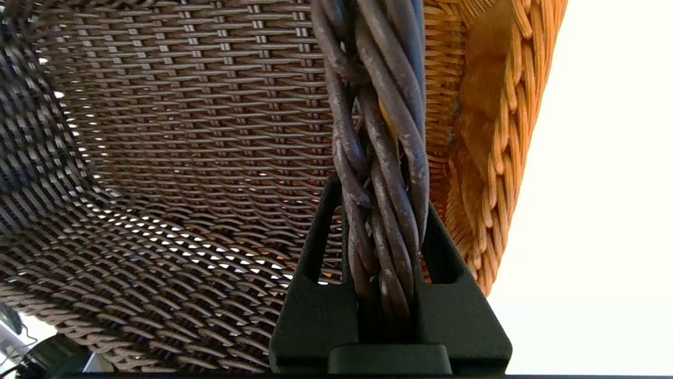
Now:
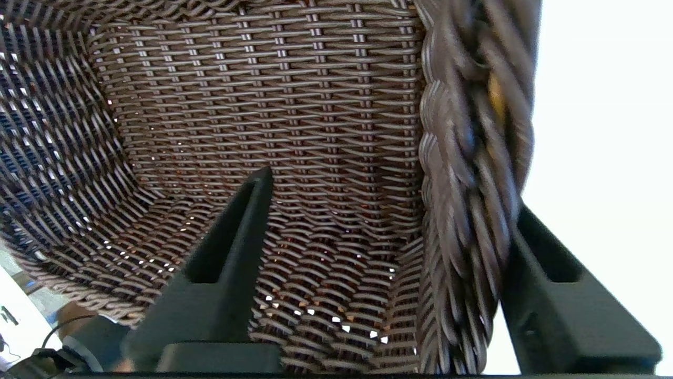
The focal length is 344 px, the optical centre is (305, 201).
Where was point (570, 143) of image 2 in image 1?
[605, 138]
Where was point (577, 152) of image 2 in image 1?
[612, 146]
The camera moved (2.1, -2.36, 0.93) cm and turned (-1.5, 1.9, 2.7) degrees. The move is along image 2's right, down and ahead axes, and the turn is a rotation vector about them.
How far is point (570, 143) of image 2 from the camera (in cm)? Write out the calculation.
Match in image 1: (605, 138)
Lens distortion: too large to triangulate
Depth by eye ≈ 25.5 cm
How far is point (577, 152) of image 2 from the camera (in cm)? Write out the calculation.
Match in image 1: (612, 146)
Lens distortion: too large to triangulate
Depth by eye ≈ 25.6 cm
